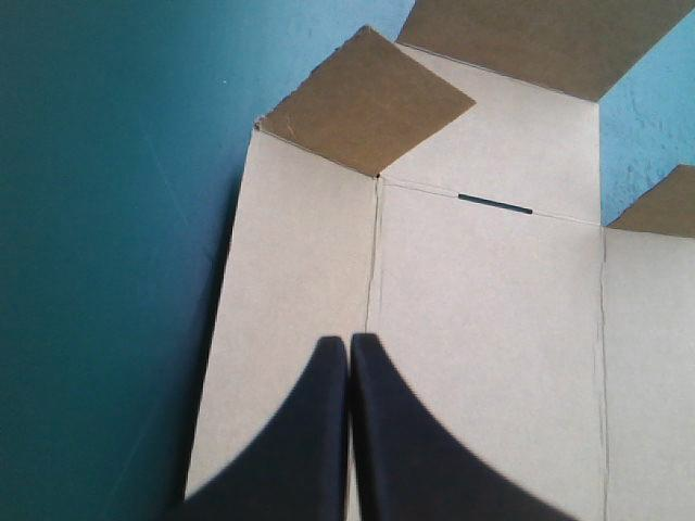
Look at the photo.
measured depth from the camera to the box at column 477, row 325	365mm.
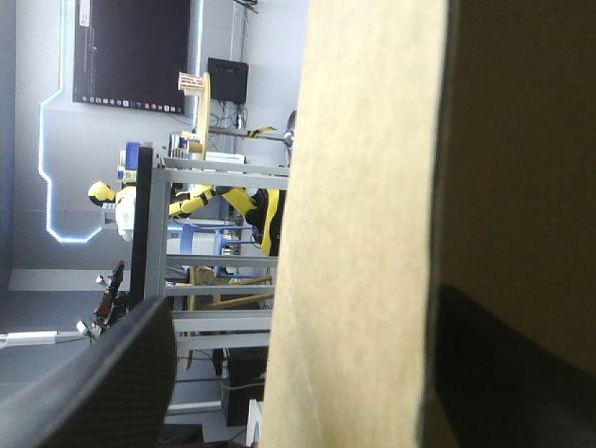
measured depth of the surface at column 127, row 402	92mm.
